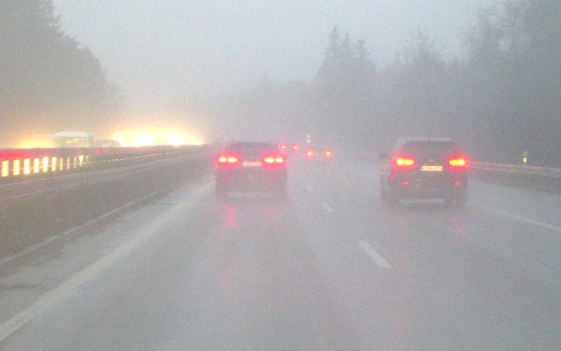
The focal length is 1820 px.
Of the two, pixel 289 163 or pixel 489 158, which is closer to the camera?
pixel 489 158

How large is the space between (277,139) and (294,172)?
968 millimetres

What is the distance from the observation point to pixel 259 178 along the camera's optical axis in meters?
46.1

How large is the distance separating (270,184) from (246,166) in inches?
29.0

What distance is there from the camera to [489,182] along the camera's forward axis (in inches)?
1648

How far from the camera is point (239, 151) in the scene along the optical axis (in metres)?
46.1

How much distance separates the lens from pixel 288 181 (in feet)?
151

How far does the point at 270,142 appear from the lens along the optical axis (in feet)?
151

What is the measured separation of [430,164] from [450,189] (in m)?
0.75

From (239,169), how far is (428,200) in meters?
6.21

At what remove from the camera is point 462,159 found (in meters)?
41.8

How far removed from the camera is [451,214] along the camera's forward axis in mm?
41812

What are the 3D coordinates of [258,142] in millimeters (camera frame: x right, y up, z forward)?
(-557, 825, 46091)

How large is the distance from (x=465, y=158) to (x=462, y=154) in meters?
0.16

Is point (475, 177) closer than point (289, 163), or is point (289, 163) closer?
point (475, 177)

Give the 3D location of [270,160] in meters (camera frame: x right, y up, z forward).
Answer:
(-0.26, 0.38, 46.07)

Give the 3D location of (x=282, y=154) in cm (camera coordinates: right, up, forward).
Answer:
(6, 52, 4613)

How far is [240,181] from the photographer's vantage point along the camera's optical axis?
151 ft

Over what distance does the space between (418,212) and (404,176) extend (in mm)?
887

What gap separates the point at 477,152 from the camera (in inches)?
1651
